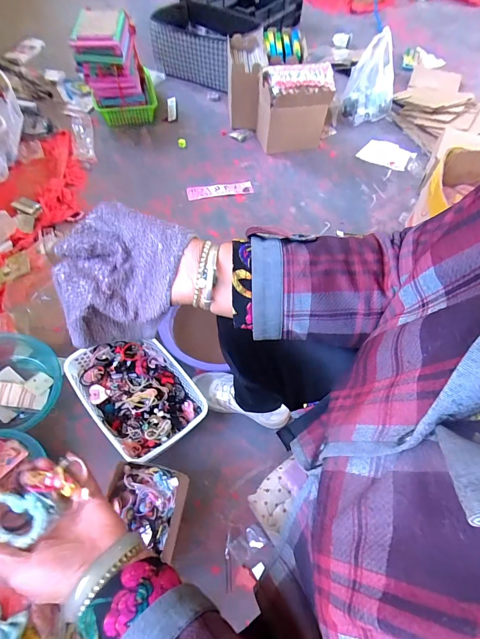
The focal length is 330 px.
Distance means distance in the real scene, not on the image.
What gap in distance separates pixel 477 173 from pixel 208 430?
106.8cm

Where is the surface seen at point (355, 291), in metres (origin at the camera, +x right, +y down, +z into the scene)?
(0.108, -0.024, 0.302)

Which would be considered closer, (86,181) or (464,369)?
(464,369)

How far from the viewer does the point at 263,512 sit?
0.433 meters

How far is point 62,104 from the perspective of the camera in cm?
153.1

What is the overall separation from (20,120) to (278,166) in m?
0.954

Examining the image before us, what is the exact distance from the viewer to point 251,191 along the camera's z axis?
1.223m

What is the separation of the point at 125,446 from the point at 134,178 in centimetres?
100.3

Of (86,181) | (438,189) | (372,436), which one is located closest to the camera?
(372,436)

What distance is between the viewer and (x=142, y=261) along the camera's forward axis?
316mm

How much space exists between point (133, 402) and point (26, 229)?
754 millimetres

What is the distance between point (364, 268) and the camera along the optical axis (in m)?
0.305

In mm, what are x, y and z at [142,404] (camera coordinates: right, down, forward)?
(-210, 188, 698)

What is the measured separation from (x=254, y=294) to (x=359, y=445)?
0.516 ft

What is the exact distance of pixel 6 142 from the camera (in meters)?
1.274

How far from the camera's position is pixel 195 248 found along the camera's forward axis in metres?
0.309

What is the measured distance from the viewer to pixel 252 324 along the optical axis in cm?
31.7

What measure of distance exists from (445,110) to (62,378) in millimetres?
1792

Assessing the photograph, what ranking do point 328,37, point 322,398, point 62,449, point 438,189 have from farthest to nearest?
point 328,37
point 438,189
point 62,449
point 322,398

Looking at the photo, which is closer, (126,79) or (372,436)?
(372,436)

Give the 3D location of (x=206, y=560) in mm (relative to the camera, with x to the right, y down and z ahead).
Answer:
(-65, 480, 610)

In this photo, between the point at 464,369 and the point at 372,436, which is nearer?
the point at 464,369

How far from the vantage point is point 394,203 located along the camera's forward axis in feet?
3.967
